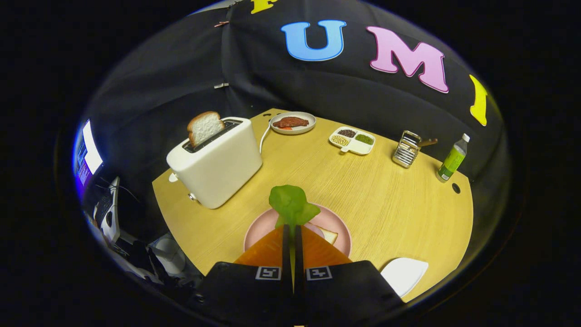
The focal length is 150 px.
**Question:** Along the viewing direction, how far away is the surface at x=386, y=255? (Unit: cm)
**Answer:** roughly 20.7 centimeters

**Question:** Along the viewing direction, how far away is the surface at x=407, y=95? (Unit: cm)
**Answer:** roughly 38.6 centimeters

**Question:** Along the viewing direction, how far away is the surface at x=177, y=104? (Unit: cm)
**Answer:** roughly 58.0 centimeters

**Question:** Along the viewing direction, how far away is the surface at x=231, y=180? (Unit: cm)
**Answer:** roughly 31.7 centimeters

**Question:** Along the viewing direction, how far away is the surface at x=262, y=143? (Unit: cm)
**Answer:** roughly 50.8 centimeters

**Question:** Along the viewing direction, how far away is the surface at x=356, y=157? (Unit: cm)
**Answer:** roughly 43.7 centimeters

